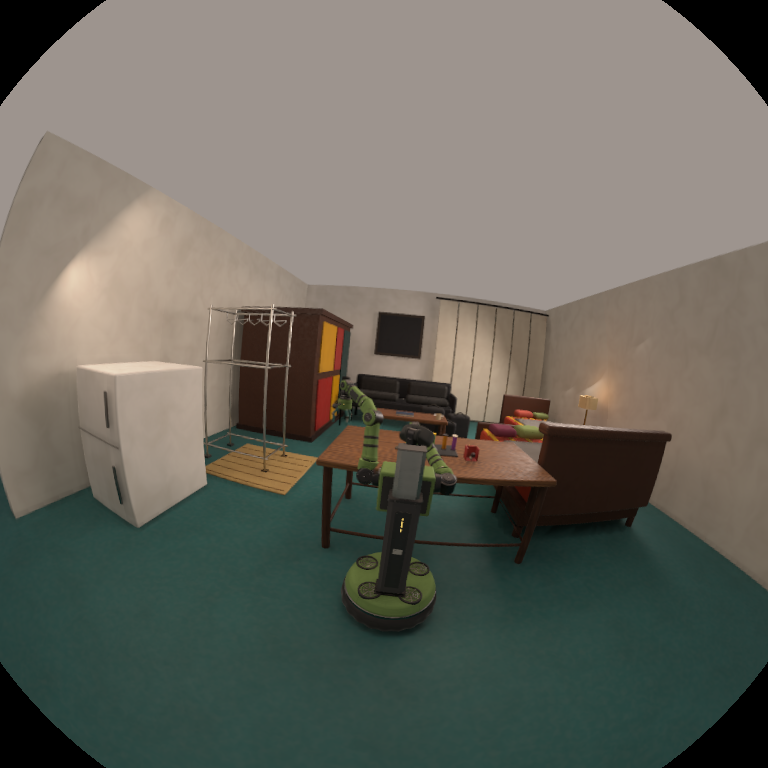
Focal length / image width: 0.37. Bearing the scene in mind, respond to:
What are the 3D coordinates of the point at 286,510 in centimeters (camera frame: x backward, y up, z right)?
(-238.6, -118.2, -91.1)

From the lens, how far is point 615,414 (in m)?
3.686

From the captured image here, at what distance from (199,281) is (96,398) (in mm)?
2453

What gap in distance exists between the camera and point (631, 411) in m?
3.274

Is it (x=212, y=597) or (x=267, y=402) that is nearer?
(x=212, y=597)

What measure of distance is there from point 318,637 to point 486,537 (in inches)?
67.13

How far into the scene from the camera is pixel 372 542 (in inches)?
82.31

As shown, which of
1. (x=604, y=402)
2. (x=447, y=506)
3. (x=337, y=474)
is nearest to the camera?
(x=447, y=506)

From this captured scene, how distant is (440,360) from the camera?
23.162ft

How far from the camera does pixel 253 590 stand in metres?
1.338

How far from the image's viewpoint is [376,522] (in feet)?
7.888

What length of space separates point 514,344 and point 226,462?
22.365 feet

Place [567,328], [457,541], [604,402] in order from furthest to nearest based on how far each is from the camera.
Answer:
1. [567,328]
2. [604,402]
3. [457,541]

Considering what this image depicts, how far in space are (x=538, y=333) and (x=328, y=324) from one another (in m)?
5.446

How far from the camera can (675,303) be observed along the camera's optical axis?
2310mm

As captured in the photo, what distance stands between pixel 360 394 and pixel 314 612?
53.20 inches

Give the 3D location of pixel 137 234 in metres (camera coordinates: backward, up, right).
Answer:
(-1.975, 1.625, -2.680)

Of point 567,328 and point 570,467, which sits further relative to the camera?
point 567,328

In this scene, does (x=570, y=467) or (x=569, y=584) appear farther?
(x=570, y=467)

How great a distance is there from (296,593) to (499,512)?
2187 millimetres

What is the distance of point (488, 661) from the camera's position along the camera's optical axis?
93.5cm

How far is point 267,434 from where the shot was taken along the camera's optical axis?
4.489m

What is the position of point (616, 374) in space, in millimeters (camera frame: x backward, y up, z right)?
(-3754, 162, 3973)
